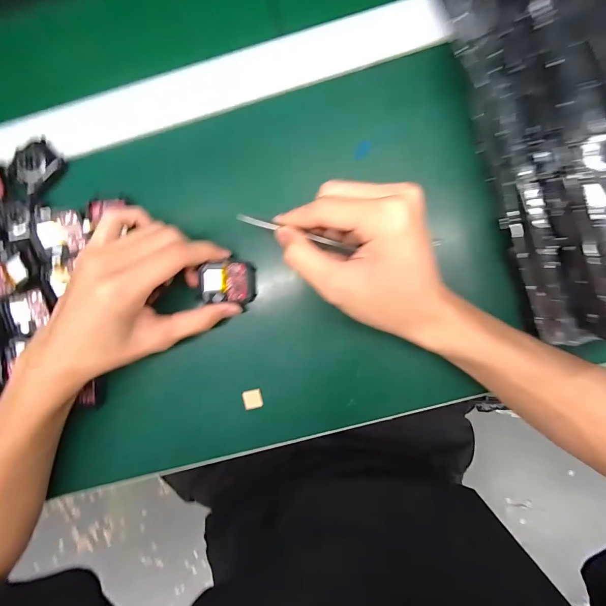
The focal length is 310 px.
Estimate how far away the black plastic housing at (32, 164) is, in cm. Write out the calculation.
Edges: (11, 190), (55, 150)
Physical span ≈ 5.2 cm
Apparent span = √((55 − 11)² + (190 − 150)²) = 59 px
Distance from the camera = focal length × physical span ÷ apparent span = 310 × 5.2 ÷ 59 = 27.3 cm
